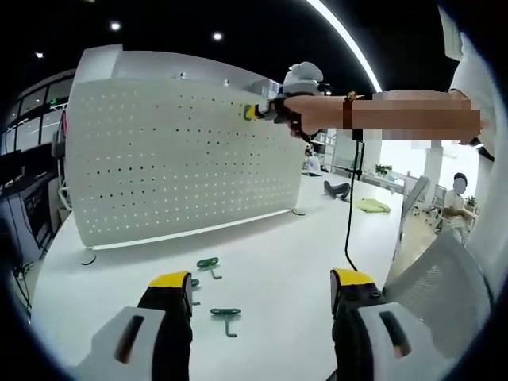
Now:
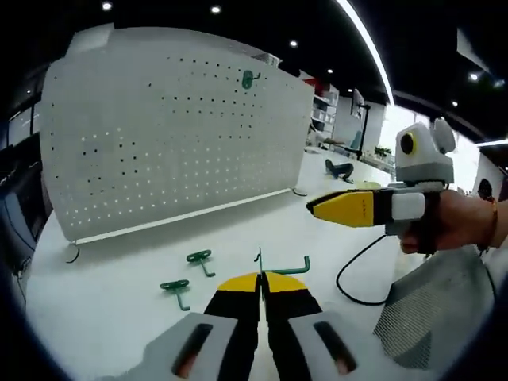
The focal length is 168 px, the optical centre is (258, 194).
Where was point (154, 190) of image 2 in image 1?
[168, 208]
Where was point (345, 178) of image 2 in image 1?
[343, 198]
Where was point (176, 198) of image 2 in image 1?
[188, 215]
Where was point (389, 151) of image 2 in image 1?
[390, 167]
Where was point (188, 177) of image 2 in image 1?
[198, 198]
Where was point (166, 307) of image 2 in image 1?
hidden
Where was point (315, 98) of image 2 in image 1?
hidden
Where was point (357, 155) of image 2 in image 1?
[357, 174]
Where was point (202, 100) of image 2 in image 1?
[207, 131]
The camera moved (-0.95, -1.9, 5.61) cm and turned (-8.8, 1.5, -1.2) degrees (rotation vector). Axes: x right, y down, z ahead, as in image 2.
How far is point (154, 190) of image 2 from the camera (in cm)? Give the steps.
Same point in image 1: (168, 208)
Lens distortion: too large to triangulate
Estimated depth ≈ 28.8 cm
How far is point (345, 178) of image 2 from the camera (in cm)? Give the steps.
Same point in image 1: (343, 198)
Lens distortion: too large to triangulate
Estimated depth ≈ 84.6 cm
